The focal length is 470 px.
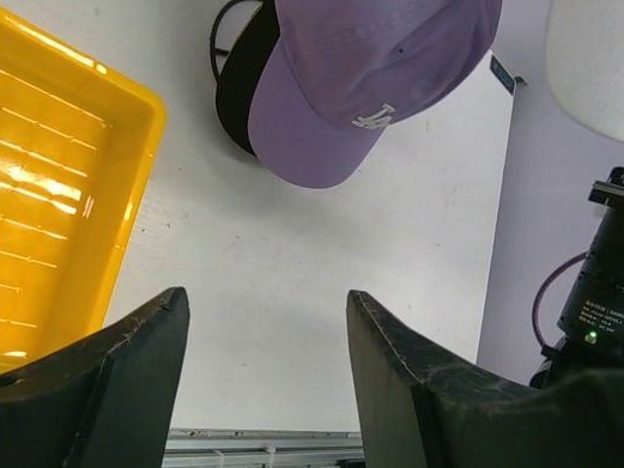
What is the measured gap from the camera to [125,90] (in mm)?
349

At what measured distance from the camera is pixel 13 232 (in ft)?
1.14

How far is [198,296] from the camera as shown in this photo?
465 mm

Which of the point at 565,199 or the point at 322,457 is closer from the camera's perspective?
the point at 322,457

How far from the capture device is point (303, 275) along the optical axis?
1.862 feet

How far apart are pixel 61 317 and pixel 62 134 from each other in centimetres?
14.9

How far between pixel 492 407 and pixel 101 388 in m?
0.06

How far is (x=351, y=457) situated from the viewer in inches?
25.00

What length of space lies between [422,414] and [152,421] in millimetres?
68

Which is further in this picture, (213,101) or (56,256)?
(213,101)

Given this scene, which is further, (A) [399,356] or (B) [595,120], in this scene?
(B) [595,120]

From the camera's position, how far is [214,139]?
1.567ft

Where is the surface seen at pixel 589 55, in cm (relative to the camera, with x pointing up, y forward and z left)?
(10.2, 28.0, -15.9)

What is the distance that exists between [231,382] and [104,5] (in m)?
0.38

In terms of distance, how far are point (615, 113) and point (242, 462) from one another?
0.47 metres

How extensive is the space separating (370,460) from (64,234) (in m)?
0.35

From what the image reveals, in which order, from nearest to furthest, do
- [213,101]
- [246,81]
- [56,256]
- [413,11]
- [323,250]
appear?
[413,11]
[56,256]
[246,81]
[213,101]
[323,250]

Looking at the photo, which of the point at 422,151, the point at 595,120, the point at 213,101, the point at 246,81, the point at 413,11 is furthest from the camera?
the point at 422,151

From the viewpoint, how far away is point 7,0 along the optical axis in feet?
1.14

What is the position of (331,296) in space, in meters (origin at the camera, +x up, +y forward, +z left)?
(-0.080, 0.601, -0.024)

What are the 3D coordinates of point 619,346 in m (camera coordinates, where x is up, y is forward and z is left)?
(-0.084, 0.360, -0.229)

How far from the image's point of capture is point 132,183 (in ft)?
1.17

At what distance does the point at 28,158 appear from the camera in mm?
355
